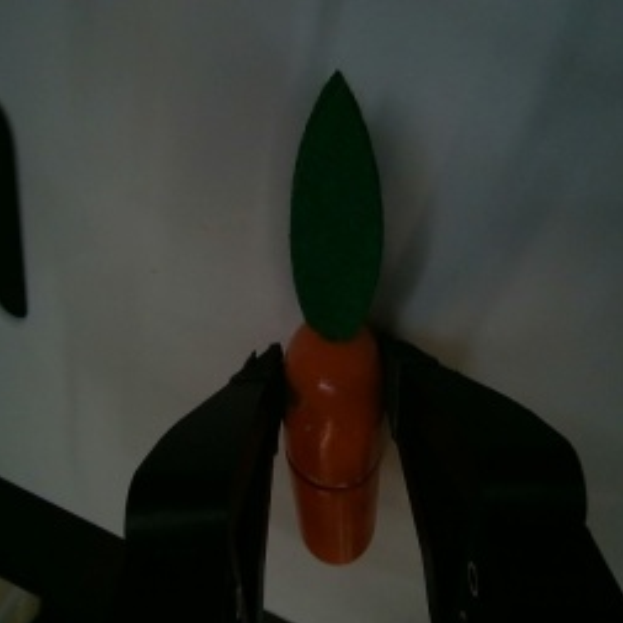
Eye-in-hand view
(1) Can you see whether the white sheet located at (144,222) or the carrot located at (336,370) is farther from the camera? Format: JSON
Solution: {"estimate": "white sheet"}
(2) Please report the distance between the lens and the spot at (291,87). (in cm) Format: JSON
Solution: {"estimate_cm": 14.5}
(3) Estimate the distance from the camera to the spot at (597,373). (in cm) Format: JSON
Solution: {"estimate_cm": 15.5}
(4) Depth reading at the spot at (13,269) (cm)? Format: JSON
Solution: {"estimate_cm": 20.4}
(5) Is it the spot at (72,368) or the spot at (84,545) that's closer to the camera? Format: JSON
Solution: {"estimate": "spot at (72,368)"}
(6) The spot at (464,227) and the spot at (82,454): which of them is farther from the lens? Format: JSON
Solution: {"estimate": "spot at (82,454)"}
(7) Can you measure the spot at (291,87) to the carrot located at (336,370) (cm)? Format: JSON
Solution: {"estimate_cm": 8.2}
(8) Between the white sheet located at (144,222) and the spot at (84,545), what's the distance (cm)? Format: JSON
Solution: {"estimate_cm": 20.0}
